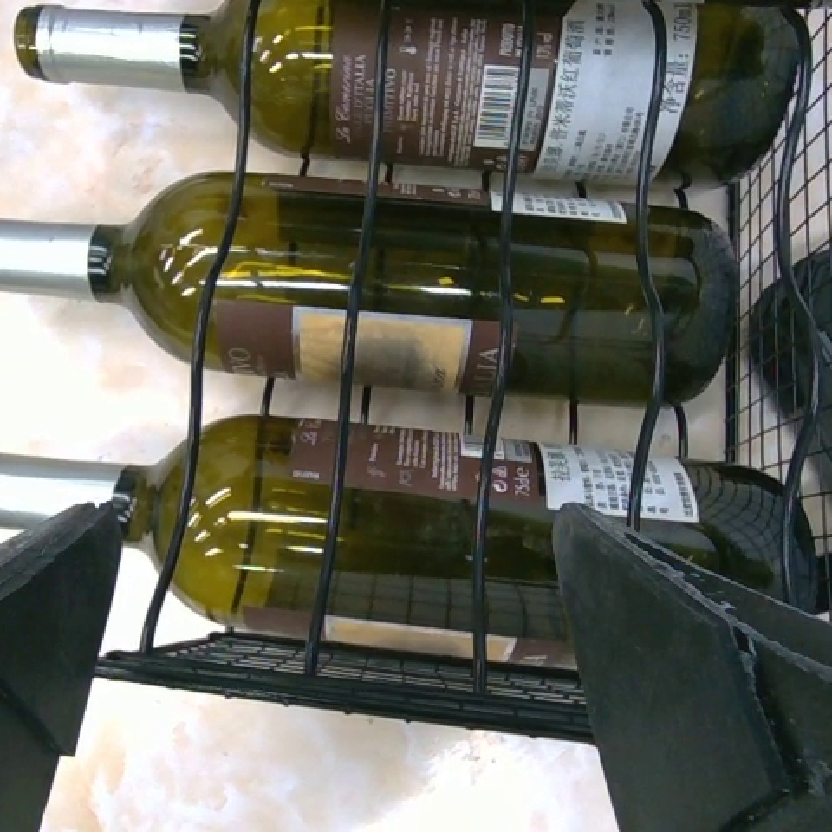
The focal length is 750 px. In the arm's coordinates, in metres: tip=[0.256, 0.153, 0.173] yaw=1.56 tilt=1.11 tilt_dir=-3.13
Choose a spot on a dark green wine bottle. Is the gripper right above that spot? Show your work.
Dark green wine bottle: at (248, 564)
Where the gripper would land: (343, 545)
Error right in the image ≈ -0.032 m
Error up in the image ≈ -0.003 m
Image right, in the arm's axes = (cos(yaw), sin(yaw)) = (cos(1.56), sin(1.56)) = (0.011, 1.000)
Image up, in the arm's axes = (-sin(yaw), cos(yaw)) = (-1.000, 0.011)
Move = error right · image right + error up · image up = -0.032 · (0.011, 1.000) + (-0.003) · (-1.000, 0.011) = (0.003, -0.032) m
Goal = tip + move = (0.256, 0.153) + (0.003, -0.032) = (0.259, 0.121) m
Length of the move = √(0.003² + (-0.032)²) = 0.032 m
Lined up (within 0.02 m)? 0.032 ≥ 0.02, so no
